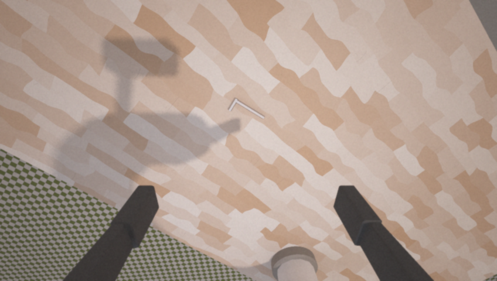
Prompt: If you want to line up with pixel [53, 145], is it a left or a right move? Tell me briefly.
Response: To reach pixel [53, 145], the hand has to go left.

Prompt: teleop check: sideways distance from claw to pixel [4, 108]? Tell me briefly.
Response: To line the gripper up with pixel [4, 108], it needs to move 12.4 inches left.

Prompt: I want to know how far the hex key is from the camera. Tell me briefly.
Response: The hex key appears at a camera distance of 10.3 inches.

